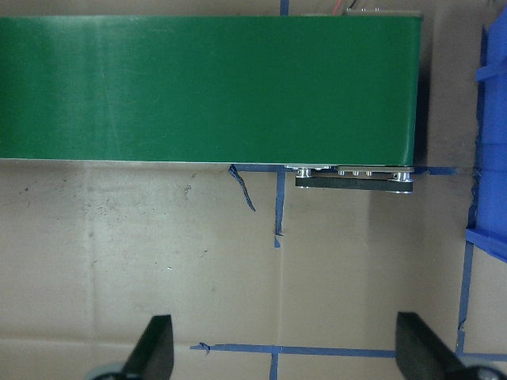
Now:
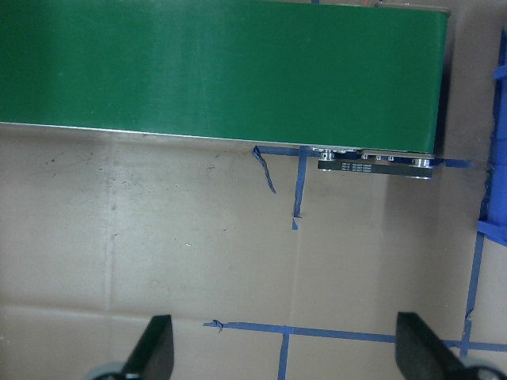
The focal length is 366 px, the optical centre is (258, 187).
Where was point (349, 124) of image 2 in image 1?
[323, 141]
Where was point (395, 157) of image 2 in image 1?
[373, 172]
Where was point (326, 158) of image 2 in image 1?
[303, 175]
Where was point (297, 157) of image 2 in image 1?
[275, 174]
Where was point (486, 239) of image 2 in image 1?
[475, 248]
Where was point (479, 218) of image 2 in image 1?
[467, 226]
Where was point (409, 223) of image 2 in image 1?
[395, 235]
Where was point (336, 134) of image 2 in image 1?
[310, 152]
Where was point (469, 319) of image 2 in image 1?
[462, 329]
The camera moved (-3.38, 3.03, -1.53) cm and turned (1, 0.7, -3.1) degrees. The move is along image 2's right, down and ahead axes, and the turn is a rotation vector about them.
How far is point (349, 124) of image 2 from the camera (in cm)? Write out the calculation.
Match in image 1: (323, 141)
Lens distortion: small
With the camera's turn undone = (323, 141) rotated by (-1, -0.7, 3.1) degrees = (320, 151)
Shift in x = 320 - 349 = -29 px
Pixels from centre = 320 - 258 = 62 px
Depth = (focal length × move right - pixels from centre × move ahead) / shift = (366 × (-3.38) - 62 × (-1.53)) / (-29) = (-1237.08 - (-94.86)) / (-29) = -1142.22 / (-29) = 39.4 cm
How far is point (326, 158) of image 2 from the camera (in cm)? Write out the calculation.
Match in image 1: (303, 175)
Lens distortion: small
With the camera's turn undone = (303, 175) rotated by (-1, -0.7, 3.1) degrees = (299, 184)
Shift in x = 299 - 326 = -27 px
Pixels from centre = 299 - 258 = 41 px
Depth = (focal length × move right - pixels from centre × move ahead) / shift = (366 × (-3.38) - 41 × (-1.53)) / (-27) = (-1237.08 - (-62.73)) / (-27) = -1174.35 / (-27) = 43.5 cm
